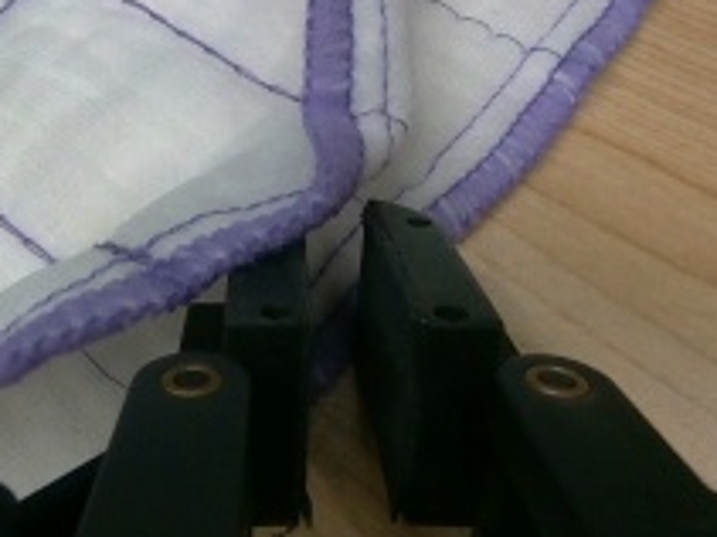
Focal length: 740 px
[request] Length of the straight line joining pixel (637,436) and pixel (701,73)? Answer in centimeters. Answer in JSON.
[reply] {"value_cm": 9.3}
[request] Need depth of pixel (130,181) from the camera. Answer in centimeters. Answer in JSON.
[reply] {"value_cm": 10.6}
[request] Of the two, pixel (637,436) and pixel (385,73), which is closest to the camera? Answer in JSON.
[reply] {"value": "pixel (637,436)"}
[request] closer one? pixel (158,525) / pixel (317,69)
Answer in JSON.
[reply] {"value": "pixel (158,525)"}
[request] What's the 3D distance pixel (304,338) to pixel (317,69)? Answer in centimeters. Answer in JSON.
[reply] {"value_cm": 5.4}
